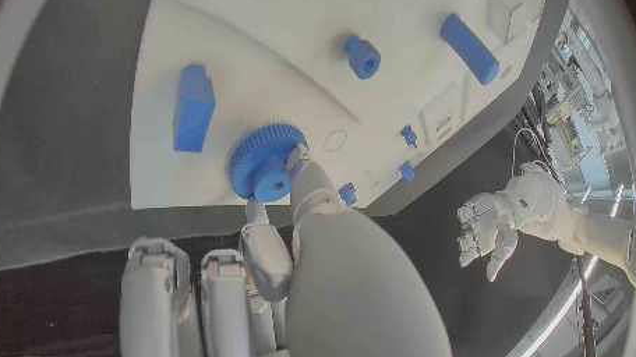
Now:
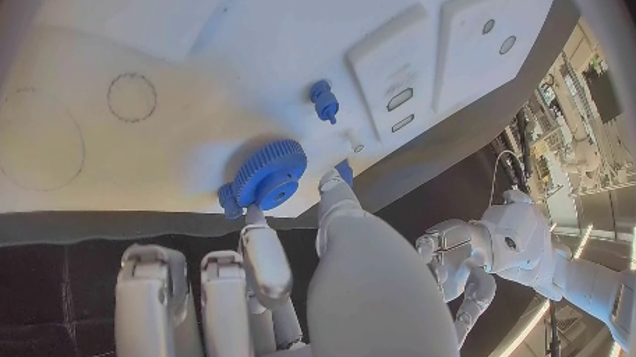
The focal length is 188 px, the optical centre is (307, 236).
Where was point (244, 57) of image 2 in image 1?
[383, 121]
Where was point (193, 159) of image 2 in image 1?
[340, 170]
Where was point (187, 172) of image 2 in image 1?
[332, 177]
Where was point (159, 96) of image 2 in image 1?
[346, 138]
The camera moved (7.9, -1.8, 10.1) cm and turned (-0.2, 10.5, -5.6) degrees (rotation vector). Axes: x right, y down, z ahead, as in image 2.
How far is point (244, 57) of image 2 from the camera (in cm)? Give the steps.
Same point in image 1: (383, 121)
Lens distortion: too large to triangulate
Depth by eye: about 6.7 cm
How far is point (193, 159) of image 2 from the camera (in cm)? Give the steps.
Same point in image 1: (340, 170)
Lens distortion: too large to triangulate
Depth by eye: about 10.5 cm
